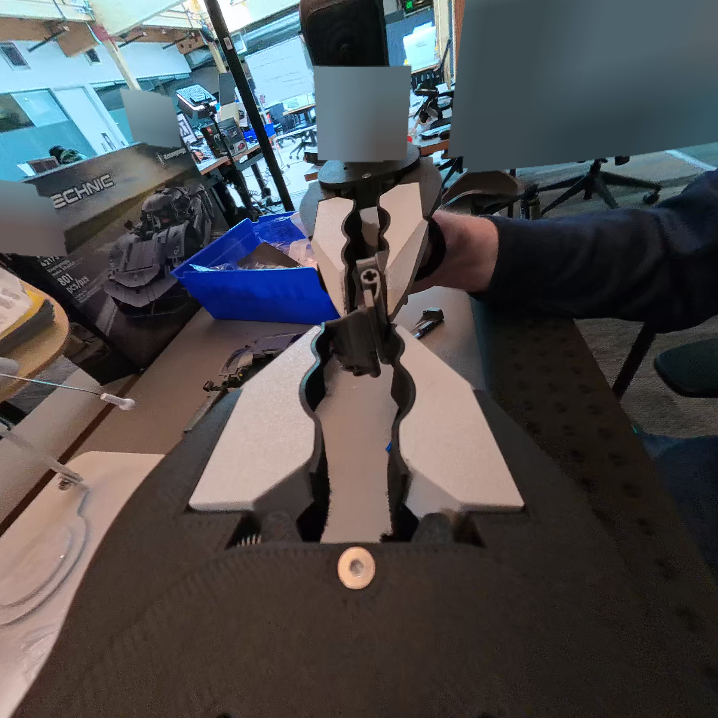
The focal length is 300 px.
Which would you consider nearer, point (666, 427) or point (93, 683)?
point (93, 683)

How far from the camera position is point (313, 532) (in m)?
0.241

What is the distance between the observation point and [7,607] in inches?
10.01

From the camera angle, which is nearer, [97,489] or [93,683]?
[93,683]

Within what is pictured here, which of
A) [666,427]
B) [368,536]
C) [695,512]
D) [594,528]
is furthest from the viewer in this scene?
[666,427]

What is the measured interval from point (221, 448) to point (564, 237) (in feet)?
1.124

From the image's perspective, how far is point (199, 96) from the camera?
2.458 metres

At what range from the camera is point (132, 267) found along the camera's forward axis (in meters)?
0.477

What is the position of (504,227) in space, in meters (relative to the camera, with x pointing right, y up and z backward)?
(0.137, 0.123, -0.284)

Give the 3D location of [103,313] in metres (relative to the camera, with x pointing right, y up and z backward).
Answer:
(-0.369, 0.066, -0.435)

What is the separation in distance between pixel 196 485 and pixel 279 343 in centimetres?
31.5

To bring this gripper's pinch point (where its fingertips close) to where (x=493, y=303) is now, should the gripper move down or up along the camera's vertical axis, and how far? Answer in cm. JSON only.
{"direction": "up", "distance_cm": 5.2}

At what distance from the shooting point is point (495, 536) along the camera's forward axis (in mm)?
57

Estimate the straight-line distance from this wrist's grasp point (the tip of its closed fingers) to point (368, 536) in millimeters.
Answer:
173

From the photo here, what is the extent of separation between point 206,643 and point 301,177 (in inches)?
187.32

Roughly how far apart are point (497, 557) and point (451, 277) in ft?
0.895

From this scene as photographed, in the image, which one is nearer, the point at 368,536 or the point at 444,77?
the point at 368,536

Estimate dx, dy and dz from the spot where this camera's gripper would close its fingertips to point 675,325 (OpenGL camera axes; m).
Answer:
(0.338, 0.020, -0.171)

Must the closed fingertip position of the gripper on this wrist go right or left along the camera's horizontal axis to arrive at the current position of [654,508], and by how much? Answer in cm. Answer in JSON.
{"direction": "right", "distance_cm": 18.4}

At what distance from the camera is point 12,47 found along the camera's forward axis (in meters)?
4.327

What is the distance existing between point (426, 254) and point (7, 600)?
17.93 inches

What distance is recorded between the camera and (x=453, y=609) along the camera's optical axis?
0.146 feet

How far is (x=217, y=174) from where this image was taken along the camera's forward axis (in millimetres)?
2604

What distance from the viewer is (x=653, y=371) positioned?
1.045m

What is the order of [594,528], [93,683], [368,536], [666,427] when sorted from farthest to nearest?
[666,427], [368,536], [594,528], [93,683]

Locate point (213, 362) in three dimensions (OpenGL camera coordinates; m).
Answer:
(-0.220, -0.005, -0.456)

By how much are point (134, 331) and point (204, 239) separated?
25.1 cm
